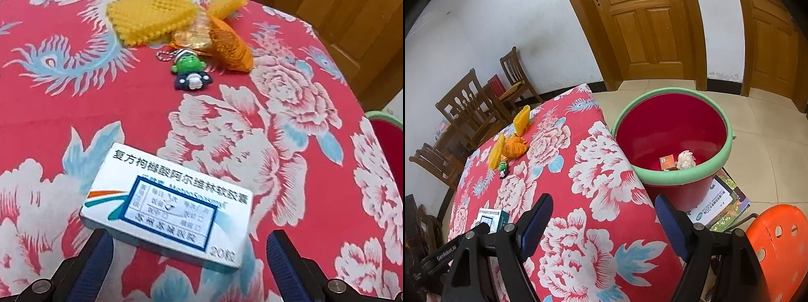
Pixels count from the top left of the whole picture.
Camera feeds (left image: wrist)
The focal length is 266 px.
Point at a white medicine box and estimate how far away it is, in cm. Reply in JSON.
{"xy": [167, 209], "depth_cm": 13.9}
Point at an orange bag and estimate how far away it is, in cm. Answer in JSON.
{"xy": [228, 42], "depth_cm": 21.8}
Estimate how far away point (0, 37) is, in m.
0.200
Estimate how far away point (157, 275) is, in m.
0.138
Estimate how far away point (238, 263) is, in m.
0.134
